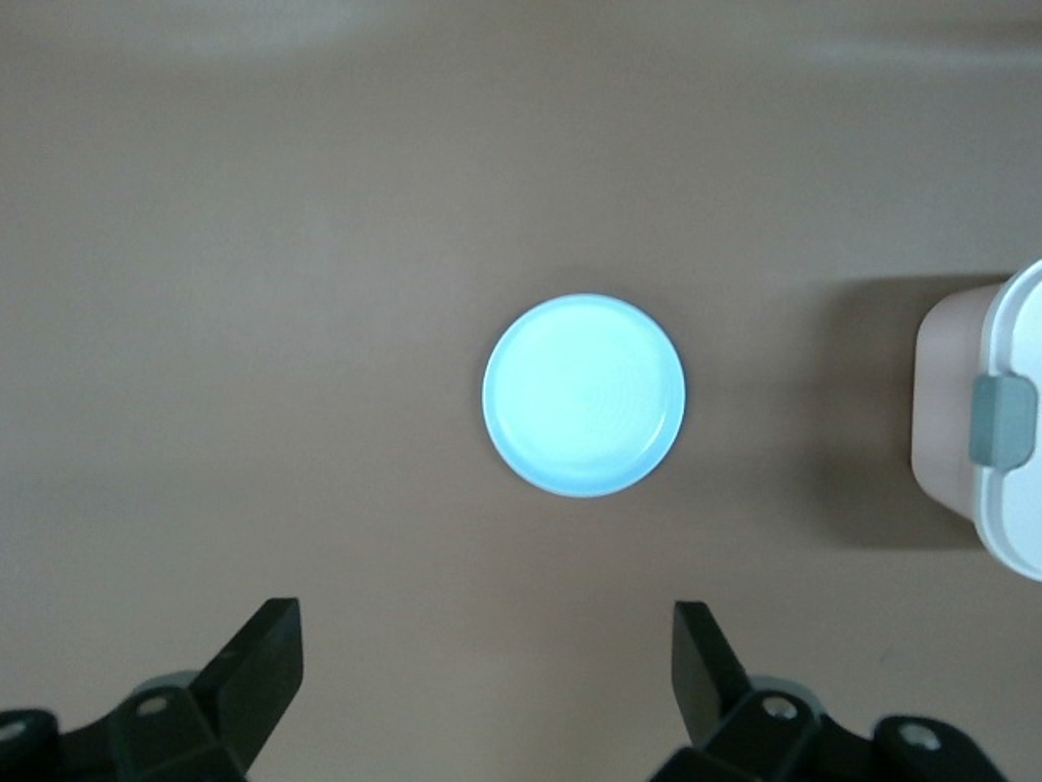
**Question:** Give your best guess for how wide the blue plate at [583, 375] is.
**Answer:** 7 inches

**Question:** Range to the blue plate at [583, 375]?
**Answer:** 23 inches

